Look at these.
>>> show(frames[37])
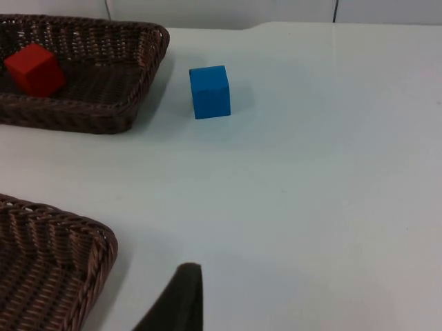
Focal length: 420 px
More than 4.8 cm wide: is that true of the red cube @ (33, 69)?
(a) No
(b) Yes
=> (b) Yes
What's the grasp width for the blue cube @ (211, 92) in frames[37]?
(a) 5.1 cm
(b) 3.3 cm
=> (a) 5.1 cm
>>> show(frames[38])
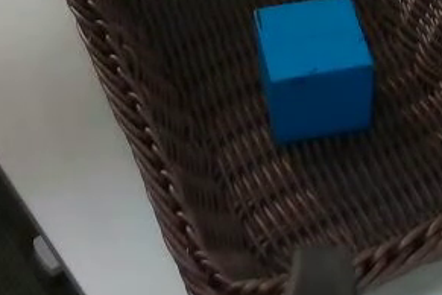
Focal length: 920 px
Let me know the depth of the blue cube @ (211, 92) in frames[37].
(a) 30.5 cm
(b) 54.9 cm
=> (b) 54.9 cm
